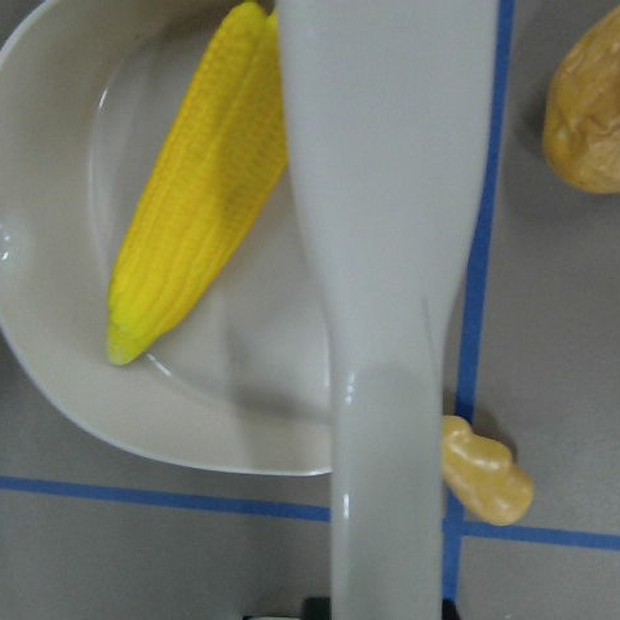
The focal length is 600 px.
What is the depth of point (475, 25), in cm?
11.4
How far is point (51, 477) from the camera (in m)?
0.39
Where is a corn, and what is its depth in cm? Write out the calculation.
Location: (221, 160)
Opposite edges: (154, 169), (256, 215)
Size in pixels = √((256 - 154)² + (215 - 169)²) = 112 px
Actual size ≈ 4.7 cm
Distance = focal length · actual size / size in pixels = 600 · 4.7 / 112 = 25.2 cm
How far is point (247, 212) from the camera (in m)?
0.27
